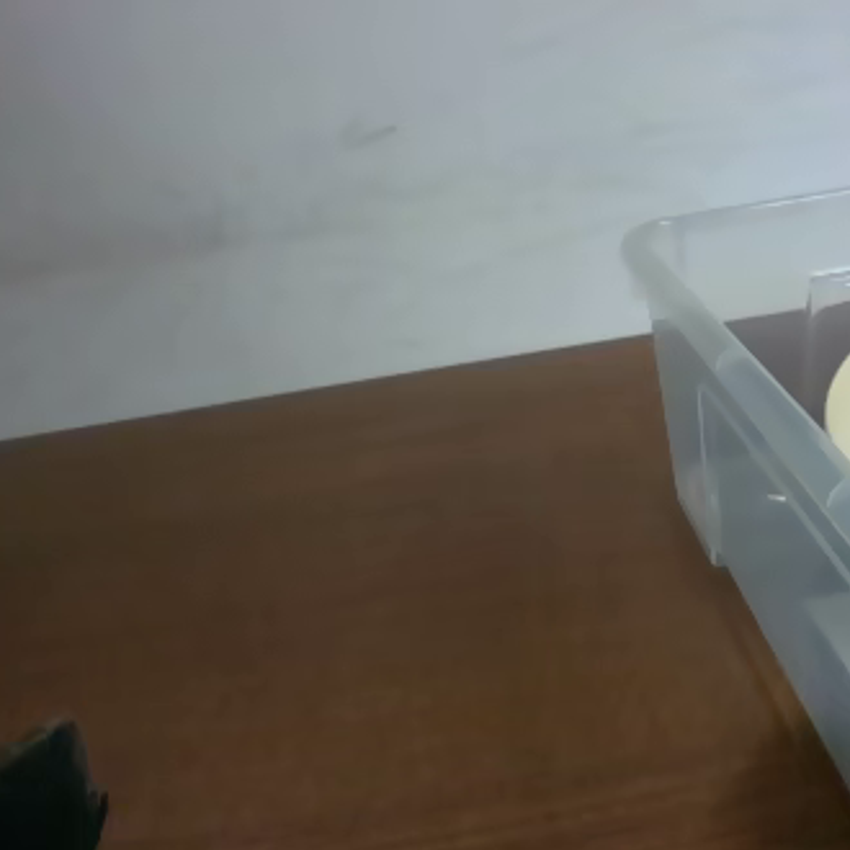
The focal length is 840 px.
For the fingertips to be even with the container @ x=771, y=279, the arm must advance 34.9 cm.
The lateral shift required before the jaws line up with the container @ x=771, y=279 is 13.6 cm to the right.
